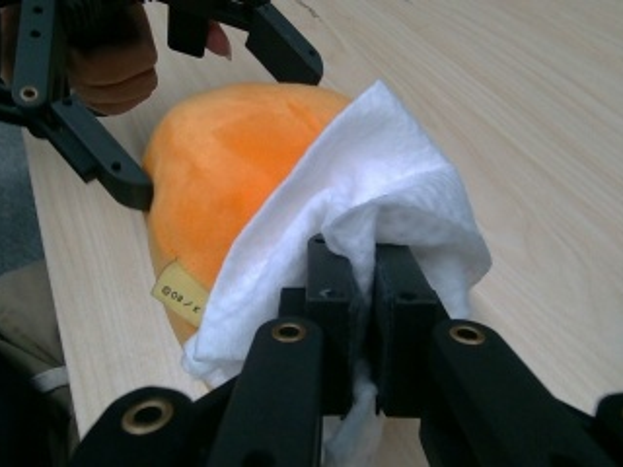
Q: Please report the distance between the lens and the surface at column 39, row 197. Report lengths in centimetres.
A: Looks like 27.8 cm.
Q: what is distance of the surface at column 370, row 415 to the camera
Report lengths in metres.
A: The surface at column 370, row 415 sits about 0.078 m away.
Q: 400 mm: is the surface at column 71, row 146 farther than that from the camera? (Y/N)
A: N
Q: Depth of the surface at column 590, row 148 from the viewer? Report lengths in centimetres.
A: The surface at column 590, row 148 sits about 26.4 cm away.
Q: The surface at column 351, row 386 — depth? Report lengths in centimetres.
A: Depth: 7.7 cm.
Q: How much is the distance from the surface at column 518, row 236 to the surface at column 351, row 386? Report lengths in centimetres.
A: Estimated: 18.9 cm.
